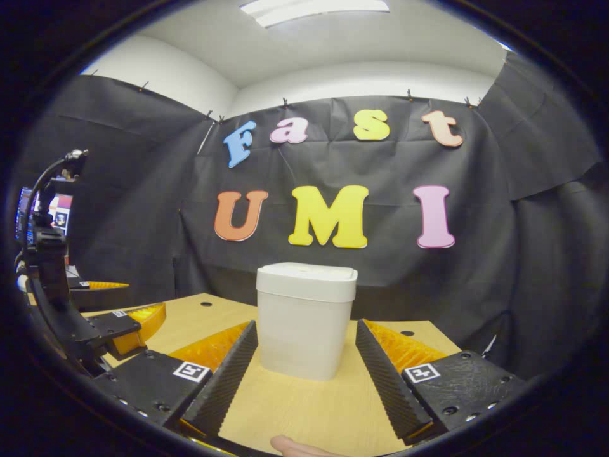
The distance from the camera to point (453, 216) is 67 centimetres.
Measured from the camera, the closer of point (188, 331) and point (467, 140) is point (188, 331).
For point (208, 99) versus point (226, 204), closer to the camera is point (226, 204).
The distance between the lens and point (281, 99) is 122 centimetres.
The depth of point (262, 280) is 37 centimetres.
